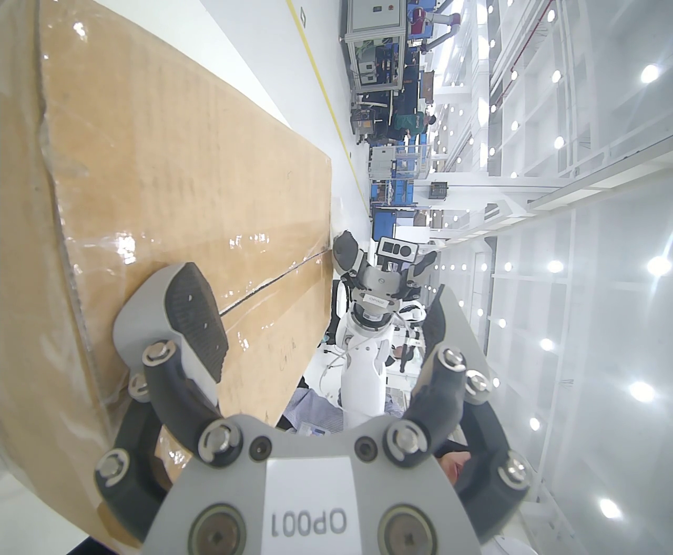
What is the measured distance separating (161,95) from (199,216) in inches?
1.82

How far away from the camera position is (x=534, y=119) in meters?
4.409

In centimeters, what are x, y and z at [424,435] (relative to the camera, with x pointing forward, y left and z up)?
(6.1, -2.6, -4.1)

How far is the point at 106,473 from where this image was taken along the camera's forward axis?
6.0cm

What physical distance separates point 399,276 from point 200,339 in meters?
0.301

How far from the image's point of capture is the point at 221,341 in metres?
0.104

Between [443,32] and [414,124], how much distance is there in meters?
1.412

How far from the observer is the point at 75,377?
2.79 inches

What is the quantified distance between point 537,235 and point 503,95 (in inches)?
126.25

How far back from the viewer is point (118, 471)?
0.060m

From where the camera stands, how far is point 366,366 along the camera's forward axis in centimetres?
43.5

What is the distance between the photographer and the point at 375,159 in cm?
676.0

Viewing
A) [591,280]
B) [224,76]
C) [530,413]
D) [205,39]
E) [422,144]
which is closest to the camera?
[205,39]

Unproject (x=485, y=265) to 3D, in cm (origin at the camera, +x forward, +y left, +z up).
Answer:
(626.1, -420.1, 19.7)

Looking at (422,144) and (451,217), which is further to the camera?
(451,217)

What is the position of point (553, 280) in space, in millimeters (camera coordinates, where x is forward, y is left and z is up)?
(4151, -4050, -123)

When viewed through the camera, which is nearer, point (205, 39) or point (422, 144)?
point (205, 39)

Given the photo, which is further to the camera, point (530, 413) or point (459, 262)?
point (459, 262)

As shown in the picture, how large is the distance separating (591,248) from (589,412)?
2.384 metres

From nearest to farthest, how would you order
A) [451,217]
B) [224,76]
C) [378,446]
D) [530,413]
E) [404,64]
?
[378,446]
[224,76]
[404,64]
[530,413]
[451,217]

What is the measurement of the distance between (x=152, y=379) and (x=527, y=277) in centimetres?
630.4

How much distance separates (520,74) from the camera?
14.931 feet

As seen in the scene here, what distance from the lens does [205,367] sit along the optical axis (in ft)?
0.272
